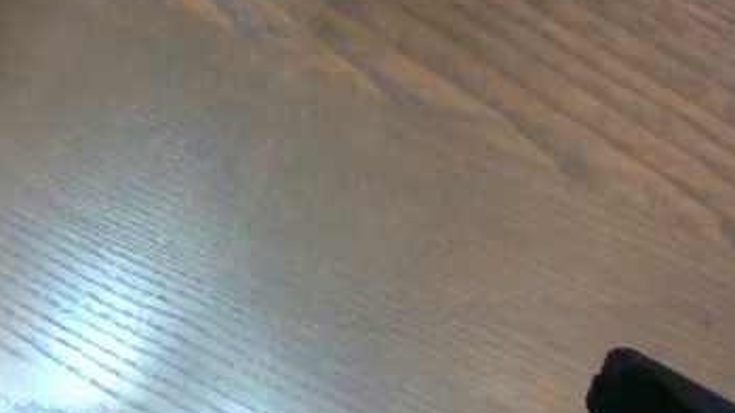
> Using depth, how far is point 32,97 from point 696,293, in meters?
0.320
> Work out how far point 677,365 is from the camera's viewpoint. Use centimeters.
35.1
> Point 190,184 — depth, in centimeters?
30.8
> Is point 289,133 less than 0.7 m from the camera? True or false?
True.
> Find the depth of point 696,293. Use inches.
13.7
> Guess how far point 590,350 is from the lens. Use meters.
0.345
